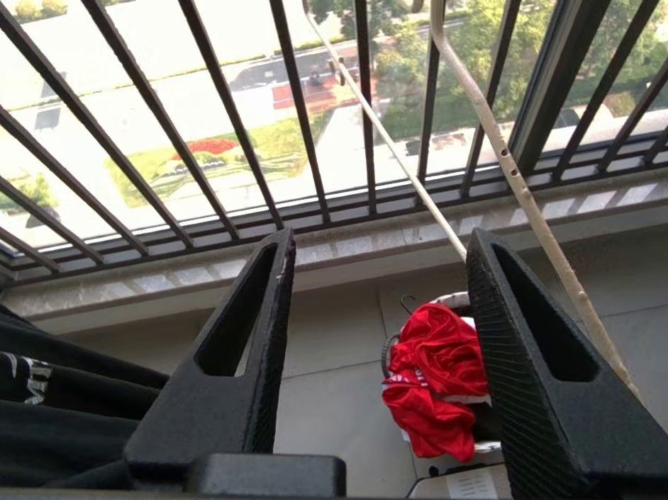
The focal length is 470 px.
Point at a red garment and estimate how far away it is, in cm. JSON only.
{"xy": [436, 367], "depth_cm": 103.0}
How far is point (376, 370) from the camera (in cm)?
142.0
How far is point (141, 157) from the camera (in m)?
0.986
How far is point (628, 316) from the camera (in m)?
1.413
